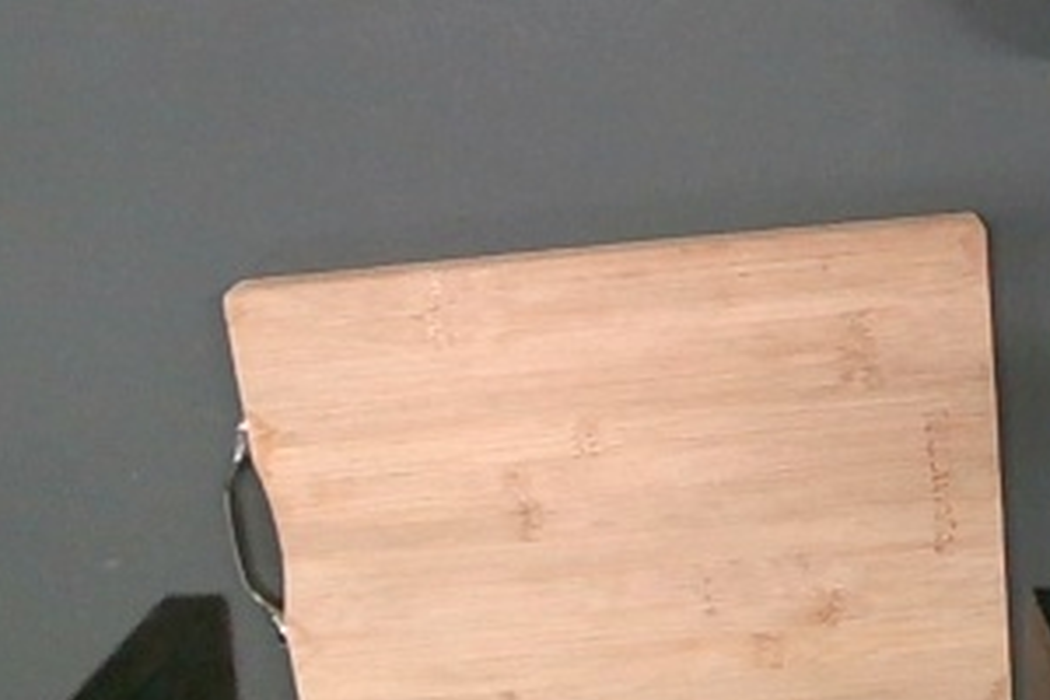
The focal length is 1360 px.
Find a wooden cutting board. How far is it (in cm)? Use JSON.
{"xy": [635, 491], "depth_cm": 60.6}
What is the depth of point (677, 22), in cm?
57.6
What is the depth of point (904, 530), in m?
0.609
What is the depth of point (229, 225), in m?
0.595
